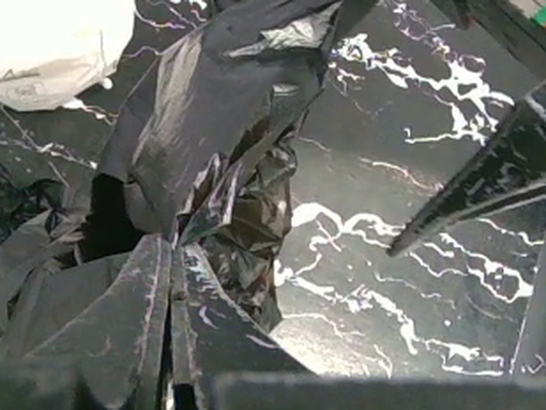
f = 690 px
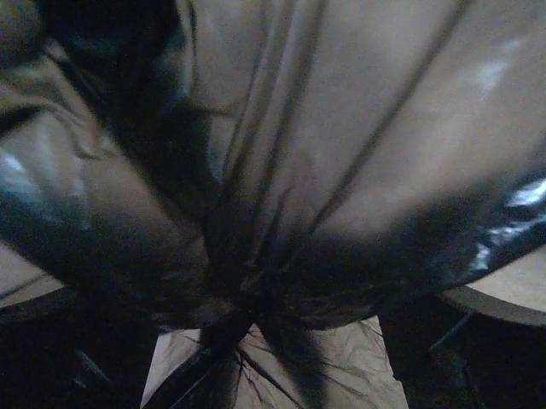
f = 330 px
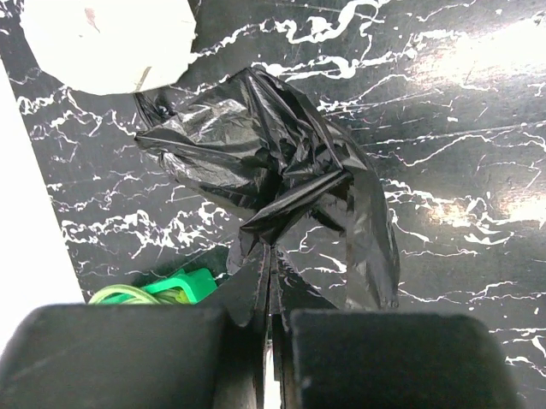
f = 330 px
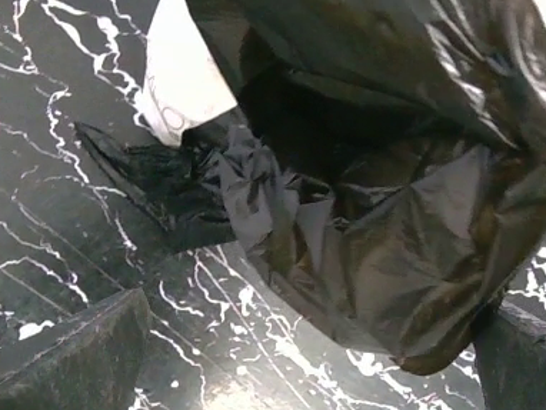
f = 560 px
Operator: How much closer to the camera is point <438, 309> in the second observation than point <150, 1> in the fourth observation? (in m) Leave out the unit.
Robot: 0.411
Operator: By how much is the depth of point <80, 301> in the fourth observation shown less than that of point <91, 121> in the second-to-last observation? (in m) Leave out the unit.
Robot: 0.081
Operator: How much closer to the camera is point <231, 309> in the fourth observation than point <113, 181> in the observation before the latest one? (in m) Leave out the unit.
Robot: 0.071
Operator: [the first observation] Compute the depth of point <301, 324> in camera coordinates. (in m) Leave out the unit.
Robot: 0.472
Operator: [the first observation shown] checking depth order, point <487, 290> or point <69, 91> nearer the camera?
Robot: point <69, 91>
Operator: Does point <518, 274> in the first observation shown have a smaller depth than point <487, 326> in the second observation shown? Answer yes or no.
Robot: no
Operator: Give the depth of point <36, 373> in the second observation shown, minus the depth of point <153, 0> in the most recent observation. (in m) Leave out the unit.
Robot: -0.433
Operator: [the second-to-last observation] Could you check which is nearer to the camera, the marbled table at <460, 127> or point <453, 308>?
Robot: marbled table at <460, 127>
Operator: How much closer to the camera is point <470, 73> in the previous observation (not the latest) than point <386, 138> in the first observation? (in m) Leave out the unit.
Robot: 0.232
